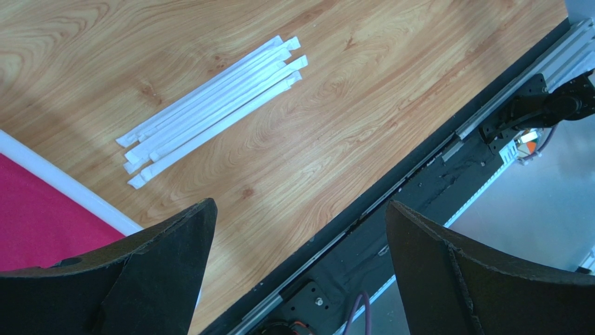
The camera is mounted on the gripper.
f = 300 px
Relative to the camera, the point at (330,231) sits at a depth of 47 cm.
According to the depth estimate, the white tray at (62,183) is 24 cm from the camera.
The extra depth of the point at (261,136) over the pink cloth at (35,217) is 16 cm.
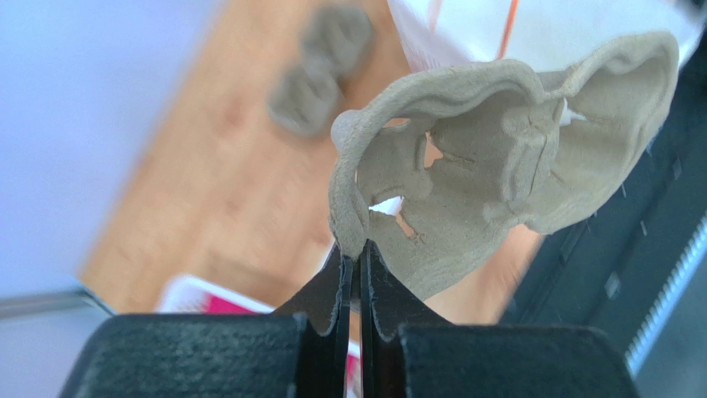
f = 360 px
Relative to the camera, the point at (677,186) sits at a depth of 46 cm.
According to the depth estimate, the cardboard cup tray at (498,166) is 15 cm from the camera.
